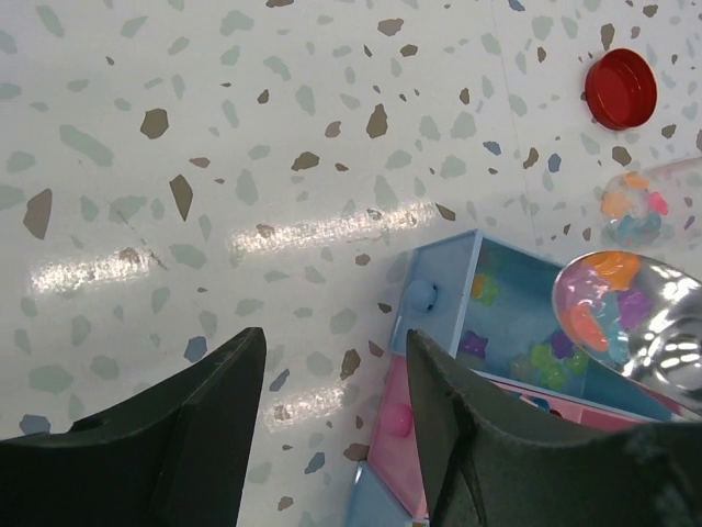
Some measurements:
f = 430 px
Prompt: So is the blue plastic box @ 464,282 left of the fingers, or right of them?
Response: The blue plastic box @ 464,282 lies to the gripper's right.

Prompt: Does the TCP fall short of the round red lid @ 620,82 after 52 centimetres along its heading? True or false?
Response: false

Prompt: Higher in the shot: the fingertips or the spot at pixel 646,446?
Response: In the shot, the fingertips appear higher than the spot at pixel 646,446.

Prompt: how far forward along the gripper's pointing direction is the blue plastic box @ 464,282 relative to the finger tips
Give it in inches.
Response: Ignoring sideways offset, the blue plastic box @ 464,282 is ahead of the fingertips along the gripper's axis by 2.3 inches.

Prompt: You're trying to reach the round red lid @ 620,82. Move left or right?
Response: To grasp the round red lid @ 620,82, the jaws have to slide right.

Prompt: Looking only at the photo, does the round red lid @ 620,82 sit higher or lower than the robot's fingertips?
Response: In the photo, the round red lid @ 620,82 appears higher than the robot's fingertips.

